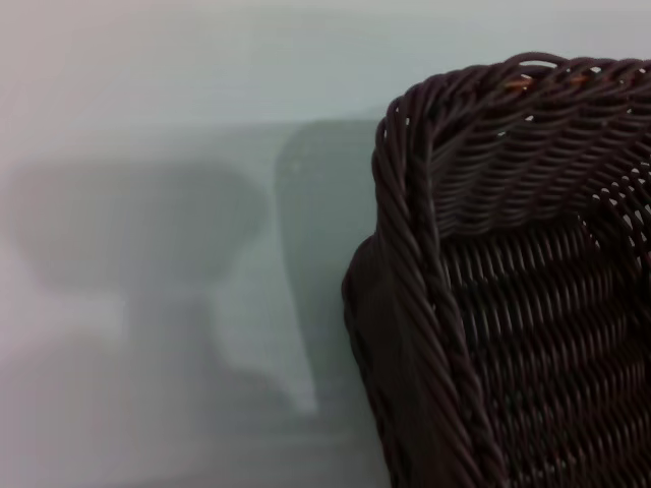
What's the depth to point (286, 187) in inches?

12.7 in

which is deeper point (335, 327) or point (310, 54)

Point (310, 54)

please estimate depth for point (161, 22)
Use inches.

13.3 in

Report the point-to-point distance between point (279, 295) and point (335, 327). Use inches.

1.2 in

How far back from the lens is point (279, 295) in inches?

11.9 in

Estimate the distance between the camera and point (85, 184). Use inches.

11.5 in

Measure how far point (161, 22) and point (280, 162) are from each other. Use inches.

4.0 in

camera to point (280, 162) distance pls
Use inches.

12.9 in

